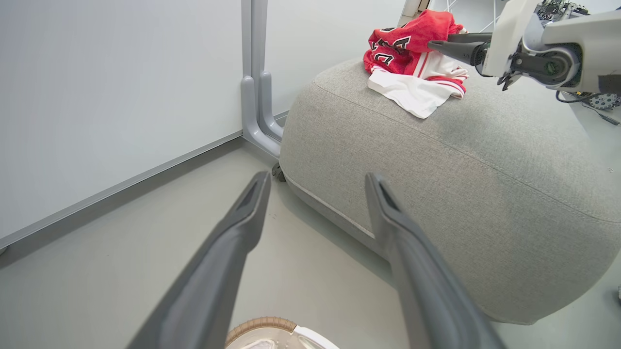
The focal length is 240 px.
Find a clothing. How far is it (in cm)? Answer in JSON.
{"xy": [421, 68], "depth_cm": 39.9}
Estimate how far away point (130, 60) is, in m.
0.404
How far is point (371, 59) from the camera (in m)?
0.439
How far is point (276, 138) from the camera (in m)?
0.748
